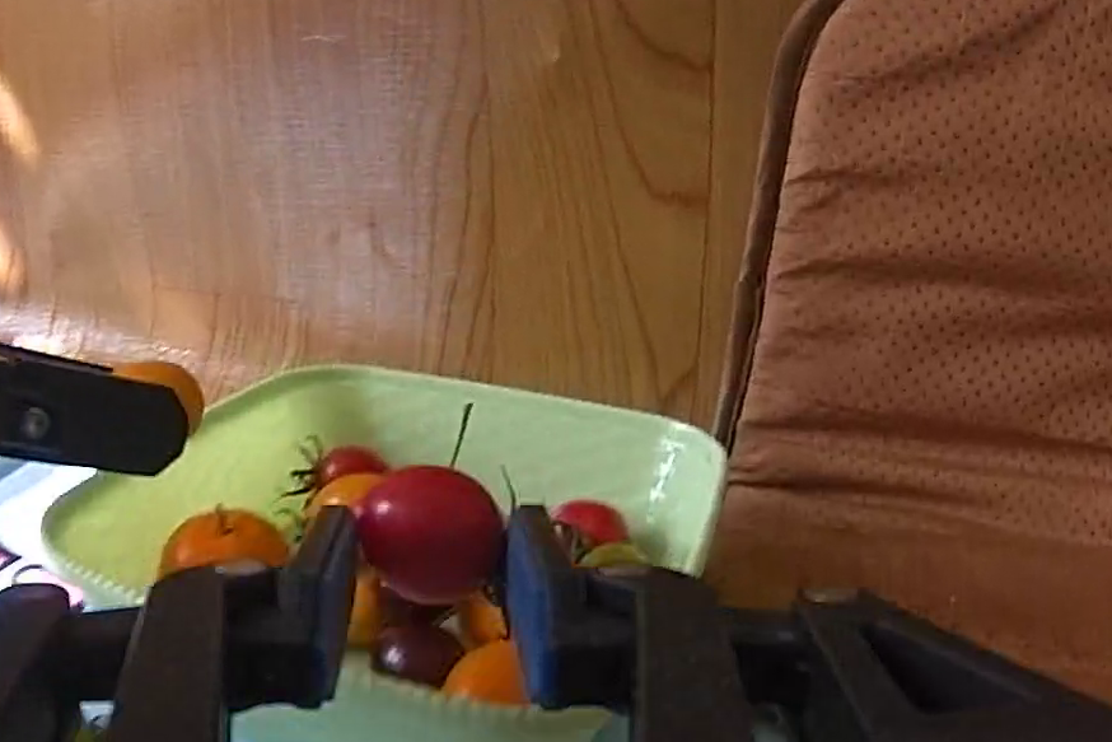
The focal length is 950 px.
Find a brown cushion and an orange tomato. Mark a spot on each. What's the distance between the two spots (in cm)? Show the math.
Brown cushion: pixel (1102, 334), depth: about 30.1 cm
Orange tomato: pixel (219, 535), depth: about 27.6 cm
Gap across the image: about 33.0 cm
Depth gap = 30.1 - 27.6 = 2.5 cm
Distance = sqrt(gap across the image^2 + depth gap^2) = sqrt(33.0^2 + 2.5^2) = 33.1 cm
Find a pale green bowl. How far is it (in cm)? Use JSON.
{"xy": [382, 731], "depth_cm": 20.0}
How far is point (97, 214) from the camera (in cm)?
46.6
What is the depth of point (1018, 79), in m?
0.287
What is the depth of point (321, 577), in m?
0.107
